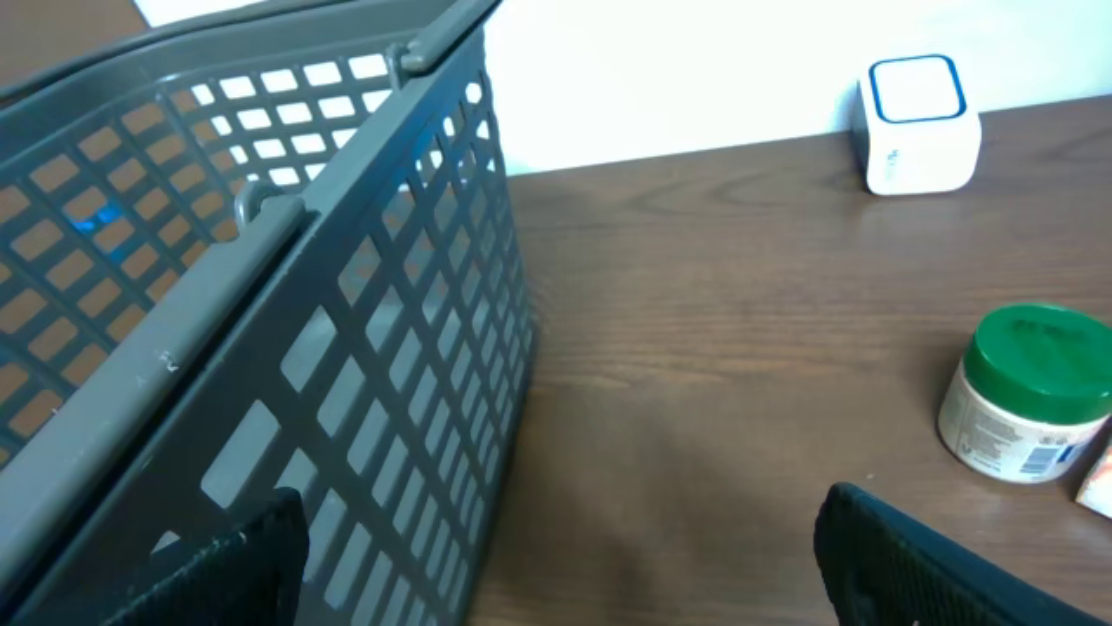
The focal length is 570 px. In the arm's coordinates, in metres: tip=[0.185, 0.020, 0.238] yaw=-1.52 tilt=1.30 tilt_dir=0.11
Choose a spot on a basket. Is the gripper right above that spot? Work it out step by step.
Basket: at (315, 372)
Going straight down, the gripper lands: below the picture
Error right in the picture ~ -0.077 m
Error up in the picture ~ 0.063 m
Picture right, in the arm's axes = (cos(yaw), sin(yaw)) = (cos(-1.52), sin(-1.52)) = (0.051, -0.999)
Picture up, in the arm's axes = (-sin(yaw), cos(yaw)) = (0.999, 0.051)
Move = error right * picture right + error up * picture up = -0.077 * (0.051, -0.999) + 0.063 * (0.999, 0.051) = (0.059, 0.080) m
Target = tip + move = (0.185, 0.020) + (0.059, 0.080) = (0.244, 0.100) m
Length of the move = sqrt(0.059**2 + 0.080**2) = 0.099 m
Lined up (within 0.02 m)? 0.099 >= 0.02, so no
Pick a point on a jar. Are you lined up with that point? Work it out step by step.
Jar: at (1029, 397)
Going straight down, the gripper lands: below the picture
Error right in the picture ~ 0.208 m
Error up in the picture ~ 0.134 m
Picture right, in the arm's axes = (cos(yaw), sin(yaw)) = (cos(-1.52), sin(-1.52)) = (0.051, -0.999)
Picture up, in the arm's axes = (-sin(yaw), cos(yaw)) = (0.999, 0.051)
Move = error right * picture right + error up * picture up = 0.208 * (0.051, -0.999) + 0.134 * (0.999, 0.051) = (0.144, -0.201) m
Target = tip + move = (0.185, 0.020) + (0.144, -0.201) = (0.329, -0.181) m
Length of the move = sqrt(0.144**2 + (-0.201)**2) = 0.247 m
Lined up (within 0.02 m)? 0.247 >= 0.02, so no
